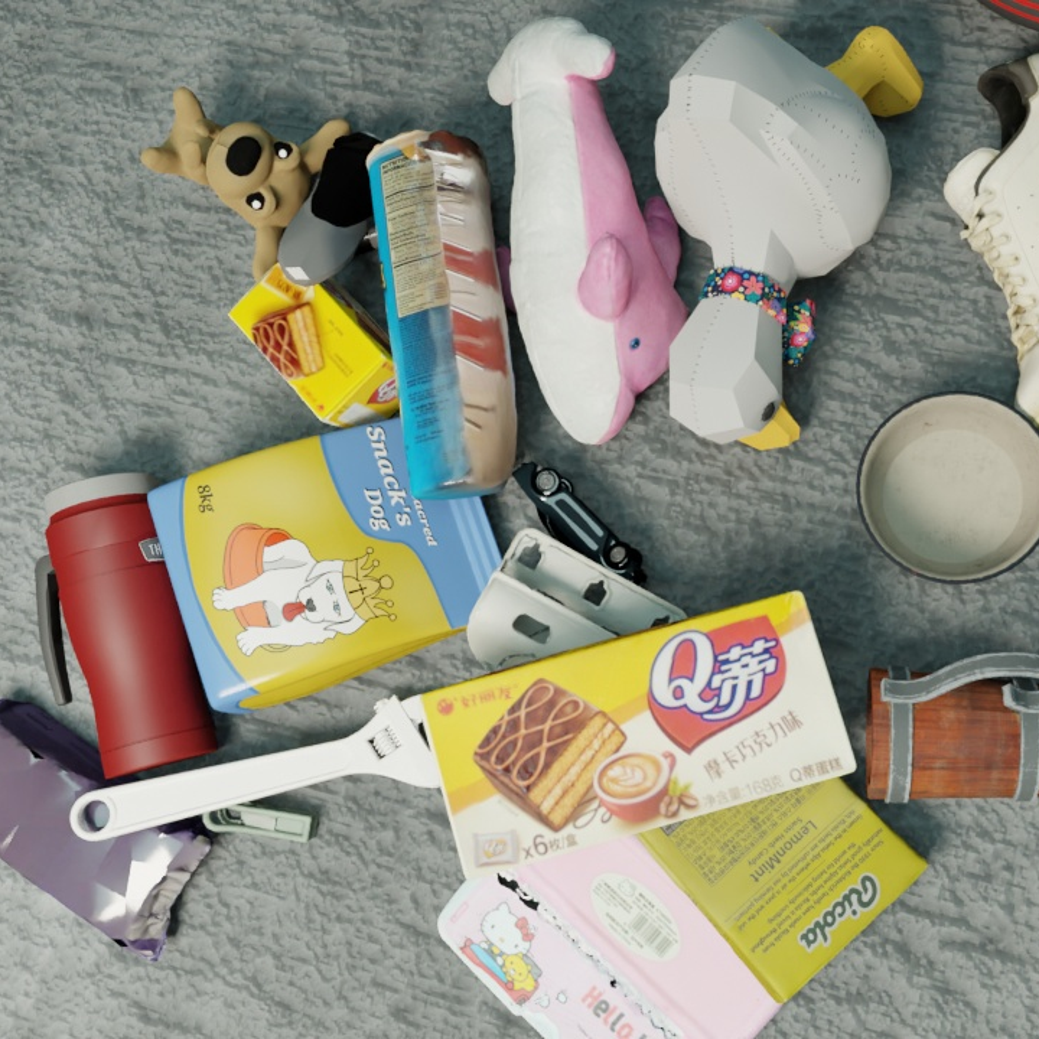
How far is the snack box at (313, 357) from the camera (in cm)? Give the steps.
Edges: (264, 277), (388, 417)
Physical size across the line of sight ≈ 12.8 cm
Size in the image = √((388 − 264)² + (417 − 277)²) = 187 px
Focal length ≈ 1320 px
Depth = focal length × physical size ÷ size in the image = 1320 × 12.8 ÷ 187 = 90.4 cm
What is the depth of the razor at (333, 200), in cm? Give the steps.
Edges: (376, 138), (298, 285)
Physical size across the line of sight ≈ 11.1 cm
Size in the image = √((376 − 298)² + (285 − 138)²) = 166 px
Depth = focal length × physical size ÷ size in the image = 1320 × 11.1 ÷ 166 = 88.3 cm
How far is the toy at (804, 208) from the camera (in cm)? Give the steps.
Edges: (880, 27), (746, 446)
Physical size across the line of sight ≈ 26.6 cm
Size in the image = √((880 − 746)² + (446 − 27)²) = 440 px
Depth = focal length × physical size ÷ size in the image = 1320 × 26.6 ÷ 440 = 79.8 cm
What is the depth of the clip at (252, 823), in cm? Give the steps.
Edges: (202, 816), (315, 829)
Physical size across the line of sight ≈ 7.8 cm
Size in the image = √((315 − 202)² + (829 − 816)²) = 114 px
Depth = focal length × physical size ÷ size in the image = 1320 × 7.8 ÷ 114 = 90.3 cm
